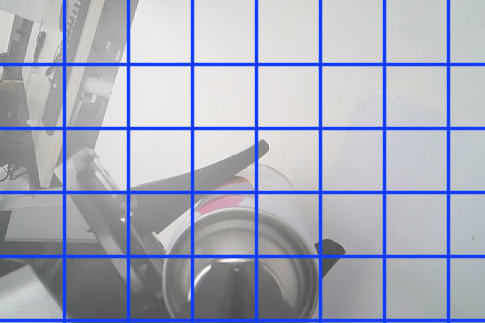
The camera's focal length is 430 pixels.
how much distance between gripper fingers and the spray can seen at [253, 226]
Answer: 3.0 cm
